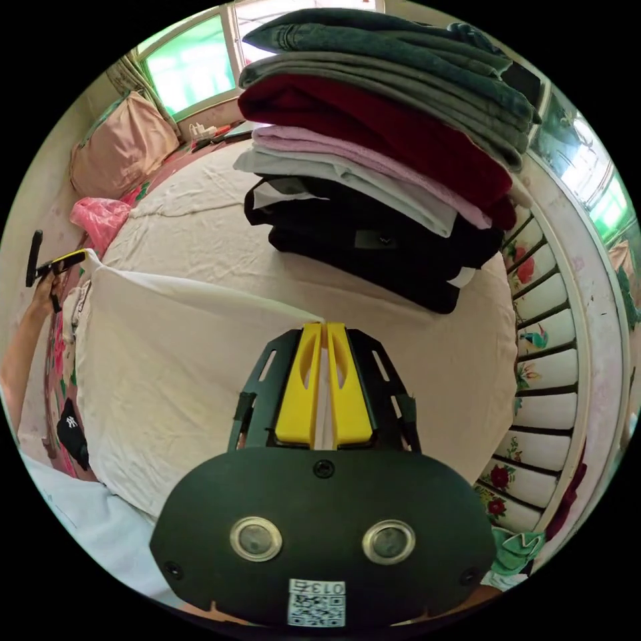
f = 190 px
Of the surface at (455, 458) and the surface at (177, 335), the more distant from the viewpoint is the surface at (177, 335).
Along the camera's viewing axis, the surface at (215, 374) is 26.4 cm out.
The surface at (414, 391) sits 25.2 cm from the camera.
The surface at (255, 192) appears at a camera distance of 20.1 cm.
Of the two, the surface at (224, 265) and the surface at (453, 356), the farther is the surface at (224, 265).
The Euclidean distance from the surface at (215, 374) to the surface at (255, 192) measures 27.4 cm.
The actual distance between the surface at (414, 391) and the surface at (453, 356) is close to 9.1 cm.
